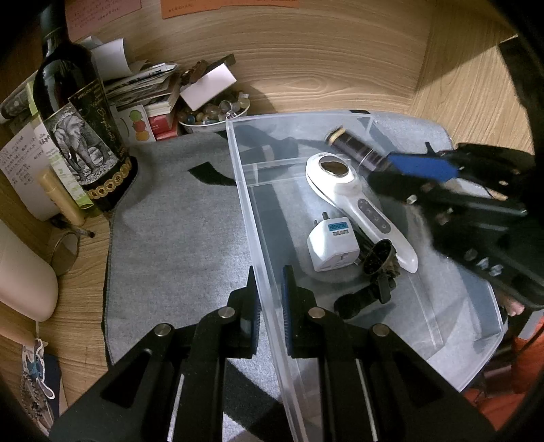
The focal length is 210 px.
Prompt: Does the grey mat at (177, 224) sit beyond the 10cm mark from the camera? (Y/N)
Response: Y

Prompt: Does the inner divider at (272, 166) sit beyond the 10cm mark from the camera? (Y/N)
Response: Y

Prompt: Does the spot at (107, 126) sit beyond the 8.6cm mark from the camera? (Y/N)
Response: Y

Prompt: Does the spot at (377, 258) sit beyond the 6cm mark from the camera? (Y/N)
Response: Y

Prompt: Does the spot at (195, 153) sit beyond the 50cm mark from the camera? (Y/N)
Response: N

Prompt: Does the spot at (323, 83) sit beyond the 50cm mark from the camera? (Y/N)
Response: N

